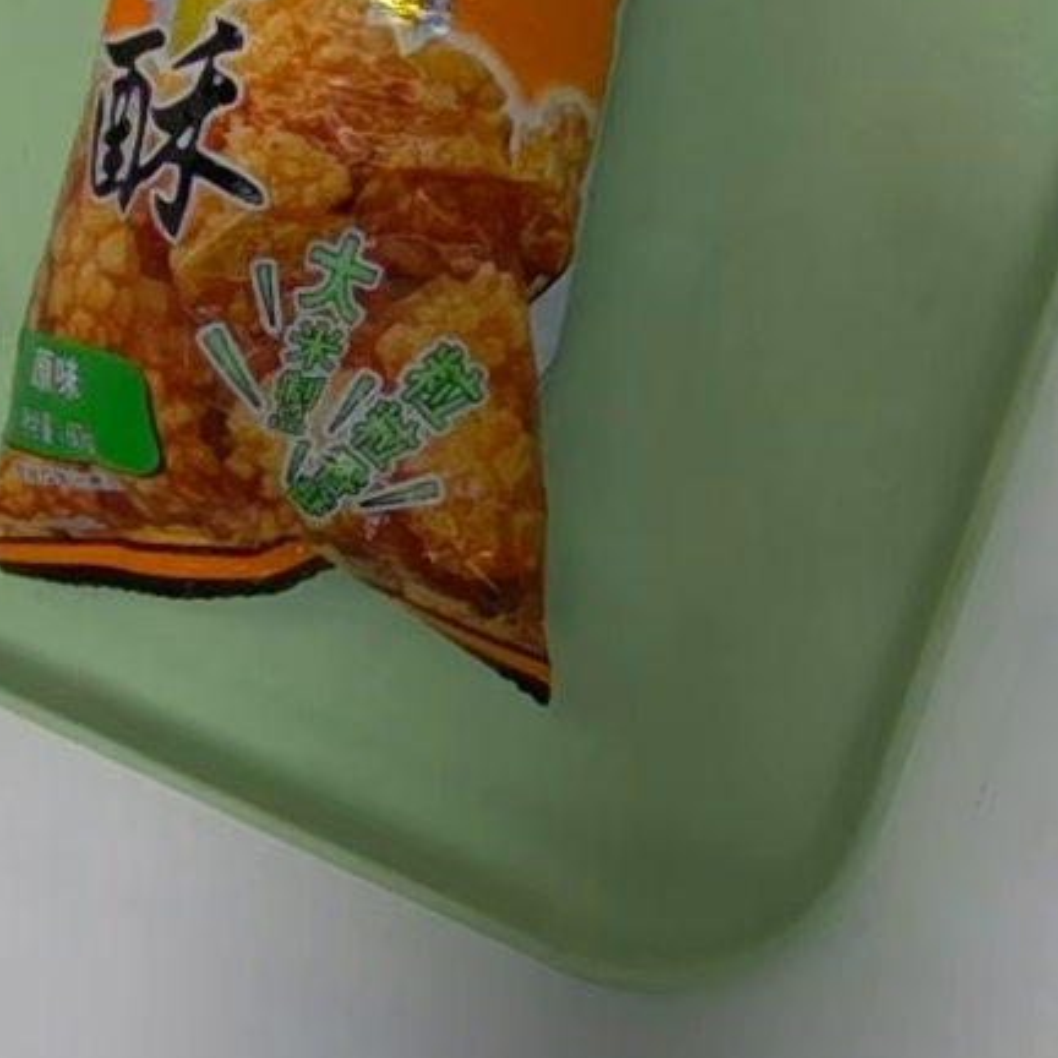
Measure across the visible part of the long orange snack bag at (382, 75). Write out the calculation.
Real size ≈ 7.1 cm
Opposite edges: (104, 26), (599, 114)
Size in pixels = √((599 - 104)² + (114 - 26)²) = 503 px
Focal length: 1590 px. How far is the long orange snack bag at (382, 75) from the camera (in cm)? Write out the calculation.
Distance from the camera = focal length · real size / size in pixels = 1590 · 7.1 / 503 = 22.4 cm
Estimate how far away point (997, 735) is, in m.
0.22
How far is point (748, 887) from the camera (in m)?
0.23
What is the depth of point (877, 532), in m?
0.23
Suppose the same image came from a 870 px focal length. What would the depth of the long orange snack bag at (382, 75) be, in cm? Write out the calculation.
Distance from the camera = focal length · real size / size in pixels = 870 · 7.1 / 503 = 12.3 cm
